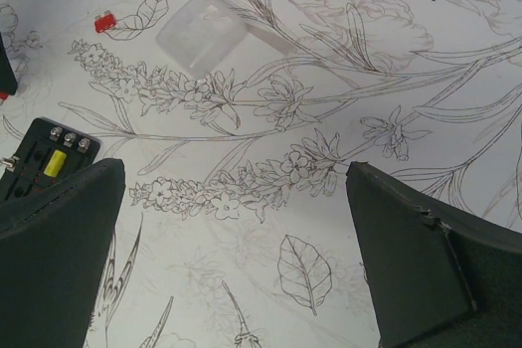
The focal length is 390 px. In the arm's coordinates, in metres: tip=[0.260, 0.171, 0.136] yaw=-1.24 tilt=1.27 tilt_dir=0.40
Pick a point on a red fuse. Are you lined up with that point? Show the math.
Red fuse: at (103, 23)
Going straight down, the gripper lands at: (274, 219)
Gap right in the picture ≈ -0.149 m
Gap up in the picture ≈ 0.177 m
Picture right, in the arm's axes = (cos(yaw), sin(yaw)) = (cos(-1.24), sin(-1.24)) = (0.325, -0.946)
Picture up, in the arm's axes = (-sin(yaw), cos(yaw)) = (0.946, 0.325)
Move = gap right * picture right + gap up * picture up = -0.149 * (0.325, -0.946) + 0.177 * (0.946, 0.325) = (0.119, 0.198) m
Target = tip + move = (0.260, 0.171) + (0.119, 0.198) = (0.379, 0.369) m
Distance to move = sqrt(0.119^2 + 0.198^2) = 0.231 m
Lined up (within 0.02 m)? 0.231 >= 0.02, so no
